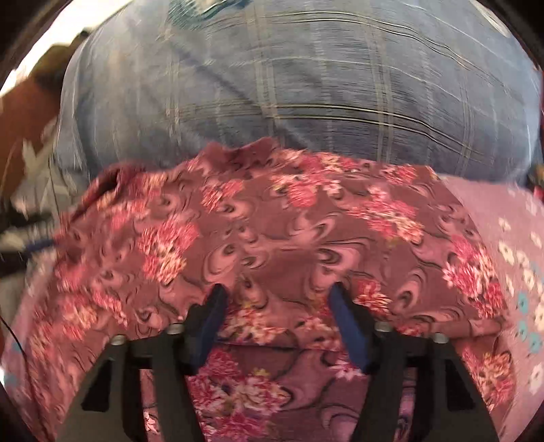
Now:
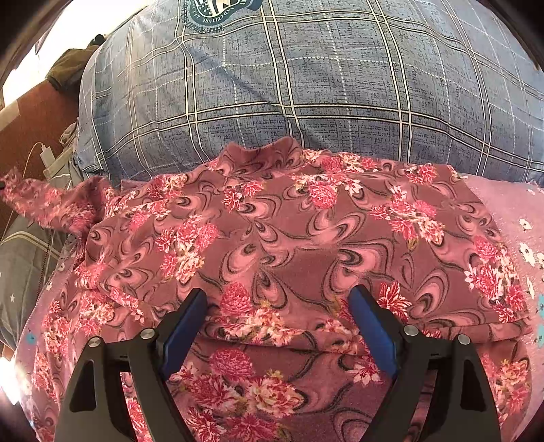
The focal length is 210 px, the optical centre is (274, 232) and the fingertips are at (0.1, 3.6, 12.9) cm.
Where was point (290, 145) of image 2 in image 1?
[270, 146]
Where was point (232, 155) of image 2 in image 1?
[211, 155]
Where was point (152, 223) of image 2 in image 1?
[132, 224]
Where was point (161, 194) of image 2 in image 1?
[141, 194]
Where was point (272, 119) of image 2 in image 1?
[252, 119]
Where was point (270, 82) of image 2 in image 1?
[252, 82]
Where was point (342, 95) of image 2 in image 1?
[324, 96]
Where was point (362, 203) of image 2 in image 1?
[340, 203]
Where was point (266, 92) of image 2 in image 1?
[247, 92]
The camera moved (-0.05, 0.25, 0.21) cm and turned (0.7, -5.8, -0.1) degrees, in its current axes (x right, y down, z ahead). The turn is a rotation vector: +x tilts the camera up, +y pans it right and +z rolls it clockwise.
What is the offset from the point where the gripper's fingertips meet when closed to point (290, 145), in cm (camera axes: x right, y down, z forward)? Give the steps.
In image 1: (270, 146)
Lens distortion: small
With the camera's turn undone = (270, 146) rotated by (-0.7, 5.8, 0.1) degrees = (291, 149)
Parallax in y = 149 − 145 = 4 px, too small to triangulate
Depth ≈ 20.2 cm
Right of the camera ≈ 1.7 cm
Down from the camera ≈ -8.9 cm
From the fingertips = (right, down, depth) − fingertips = (1.7, -8.9, 20.2) − (0.1, 3.6, 12.9) = (1.6, -12.5, 7.3) cm
Between the fingers? no
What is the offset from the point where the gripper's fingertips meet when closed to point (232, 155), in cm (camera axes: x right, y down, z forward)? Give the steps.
In image 1: (211, 155)
Lens distortion: small
With the camera's turn undone = (211, 155) rotated by (-0.7, 5.8, 0.1) degrees = (234, 160)
Parallax in y = 160 − 155 = 5 px, too small to triangulate
Depth ≈ 20.4 cm
Right of the camera ≈ -4.4 cm
Down from the camera ≈ -7.9 cm
From the fingertips = (right, down, depth) − fingertips = (-4.4, -7.9, 20.4) − (0.1, 3.6, 12.9) = (-4.5, -11.5, 7.5) cm
Between the fingers? no
